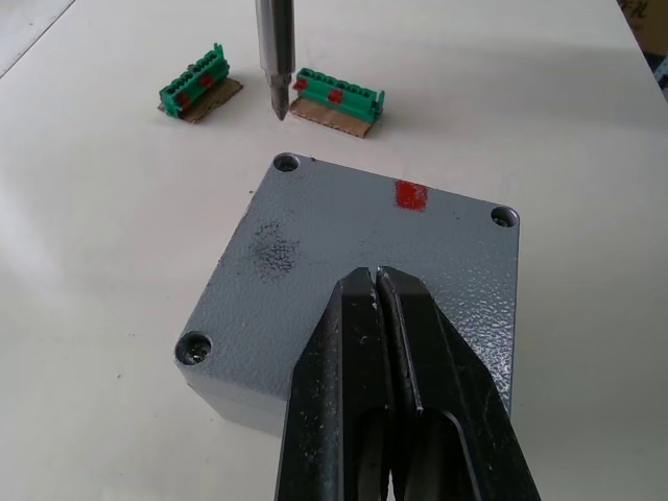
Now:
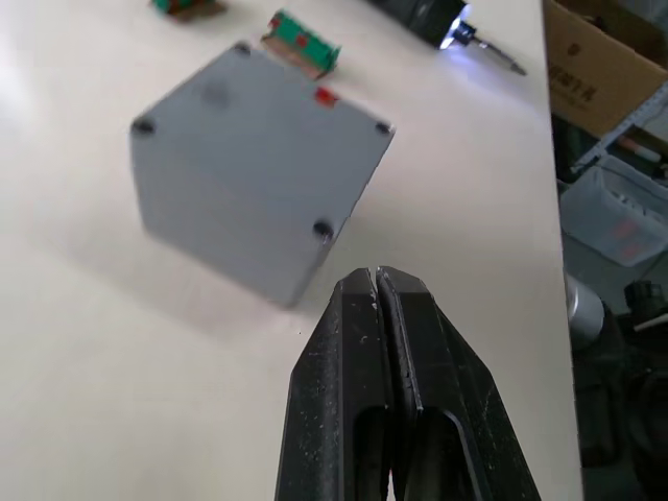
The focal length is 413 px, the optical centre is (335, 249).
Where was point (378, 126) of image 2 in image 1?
[495, 217]
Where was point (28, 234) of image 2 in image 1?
[94, 471]
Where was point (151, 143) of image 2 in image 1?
[209, 369]
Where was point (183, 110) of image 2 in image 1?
[237, 293]
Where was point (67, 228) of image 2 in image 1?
[136, 446]
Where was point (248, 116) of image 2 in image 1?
[323, 266]
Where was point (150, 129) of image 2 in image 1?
[203, 345]
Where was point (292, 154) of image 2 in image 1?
hidden
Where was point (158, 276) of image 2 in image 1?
[258, 483]
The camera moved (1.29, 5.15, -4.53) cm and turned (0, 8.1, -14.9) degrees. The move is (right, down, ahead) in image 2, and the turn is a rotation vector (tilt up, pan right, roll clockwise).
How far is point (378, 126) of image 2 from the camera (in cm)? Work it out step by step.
Same point in image 1: (495, 217)
Lens distortion: small
Corrected for the turn = (495, 217) rotated by (0, -8.1, 14.9) degrees = (434, 251)
Shift in y = 251 - 126 = 125 px
Pixels from centre = 251 - 249 = 2 px
Depth = (focal length * move down - pixels from centre * move ahead) / shift = (413 * 5.15 - 2 * (-4.53)) / 125 = (2126.95 - (-9.06)) / 125 = 2136.01 / 125 = 17.1 cm
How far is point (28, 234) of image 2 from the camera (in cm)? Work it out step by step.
Same point in image 1: (94, 471)
Lens distortion: small
Corrected for the turn = (94, 471) rotated by (0, -8.1, 14.9) degrees = (-49, 411)
Shift in y = 411 - 234 = 177 px
Pixels from centre = 411 - 249 = 162 px
Depth = (focal length * move down - pixels from centre * move ahead) / shift = (413 * 5.15 - 162 * (-4.53)) / 177 = (2126.95 - (-733.86)) / 177 = 2860.81 / 177 = 16.2 cm
